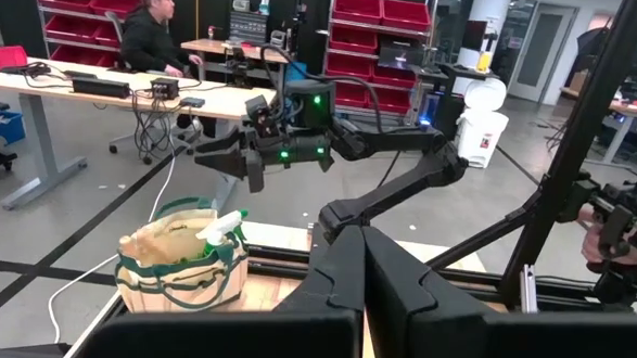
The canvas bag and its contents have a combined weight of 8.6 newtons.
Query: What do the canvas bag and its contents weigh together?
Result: Together they weigh 8.6 newtons.
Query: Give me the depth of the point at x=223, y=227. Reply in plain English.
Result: The distance from the camera to the point at x=223, y=227 is 0.60 metres.
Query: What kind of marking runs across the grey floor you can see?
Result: Straight black lines
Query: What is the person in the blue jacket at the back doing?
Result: Their top is black, not blue; they're sitting.
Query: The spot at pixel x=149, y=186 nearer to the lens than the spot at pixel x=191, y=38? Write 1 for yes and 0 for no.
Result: 1
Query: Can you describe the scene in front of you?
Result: A black robot arm with green lights reaches over a work surface beside a canvas bag holding a spray bottle. Behind it is a workshop with a concrete floor, wooden-topped tables, and shelves of red bins. A person in dark clothing is sitting at a table in the background.
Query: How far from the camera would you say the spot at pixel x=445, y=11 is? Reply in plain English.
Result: From the lens, the spot at pixel x=445, y=11 is about 4.57 metres away.
